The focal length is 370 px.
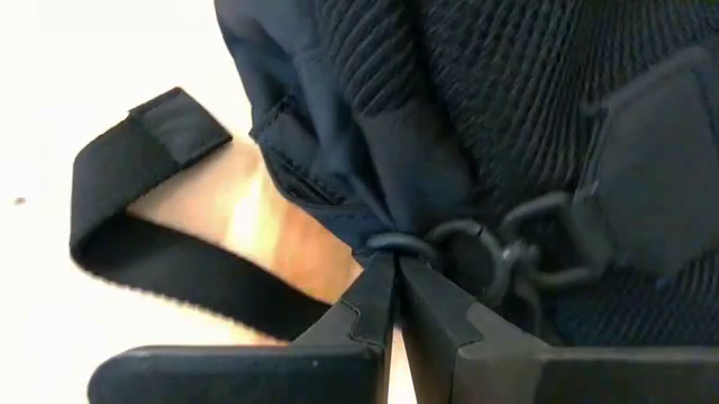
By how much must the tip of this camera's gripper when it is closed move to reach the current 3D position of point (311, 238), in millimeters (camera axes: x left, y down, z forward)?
(28, -7, 23)

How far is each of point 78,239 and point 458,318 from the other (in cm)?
11.7

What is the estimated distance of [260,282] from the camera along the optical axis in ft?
0.417

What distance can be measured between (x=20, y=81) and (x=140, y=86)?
0.034m

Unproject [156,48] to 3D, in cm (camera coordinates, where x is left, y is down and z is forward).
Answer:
(7.4, -5.6, 12.9)

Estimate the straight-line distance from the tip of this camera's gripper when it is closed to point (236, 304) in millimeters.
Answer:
57

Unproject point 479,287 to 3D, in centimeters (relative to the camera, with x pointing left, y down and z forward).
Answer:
(-3.2, 2.3, 9.9)

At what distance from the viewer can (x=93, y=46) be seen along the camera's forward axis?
123mm

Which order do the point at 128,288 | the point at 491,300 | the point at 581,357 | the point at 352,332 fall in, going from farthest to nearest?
the point at 128,288, the point at 491,300, the point at 352,332, the point at 581,357

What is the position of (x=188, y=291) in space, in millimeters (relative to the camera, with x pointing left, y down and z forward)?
(58, 29, 121)

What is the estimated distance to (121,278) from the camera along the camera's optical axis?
117 millimetres

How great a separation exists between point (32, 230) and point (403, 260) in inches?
4.55

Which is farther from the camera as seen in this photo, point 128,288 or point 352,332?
point 128,288

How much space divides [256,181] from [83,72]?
0.068m

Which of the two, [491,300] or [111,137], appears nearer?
[491,300]

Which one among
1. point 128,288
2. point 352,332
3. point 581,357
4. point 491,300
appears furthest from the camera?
point 128,288

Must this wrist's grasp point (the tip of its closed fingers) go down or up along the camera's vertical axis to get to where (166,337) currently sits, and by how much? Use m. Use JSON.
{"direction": "down", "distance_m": 0.025}

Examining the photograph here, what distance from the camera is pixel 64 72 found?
0.120m

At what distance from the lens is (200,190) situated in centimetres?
12.5

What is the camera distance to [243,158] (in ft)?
0.427

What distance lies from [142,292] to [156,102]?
0.065m

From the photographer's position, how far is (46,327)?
0.362 feet

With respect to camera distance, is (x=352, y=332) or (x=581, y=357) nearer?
(x=581, y=357)

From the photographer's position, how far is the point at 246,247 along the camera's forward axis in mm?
127

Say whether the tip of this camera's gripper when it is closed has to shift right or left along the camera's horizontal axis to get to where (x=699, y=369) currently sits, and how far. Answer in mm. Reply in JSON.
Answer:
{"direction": "right", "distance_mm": 23}

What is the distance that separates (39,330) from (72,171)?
0.164ft

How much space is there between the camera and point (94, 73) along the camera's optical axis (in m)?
0.123
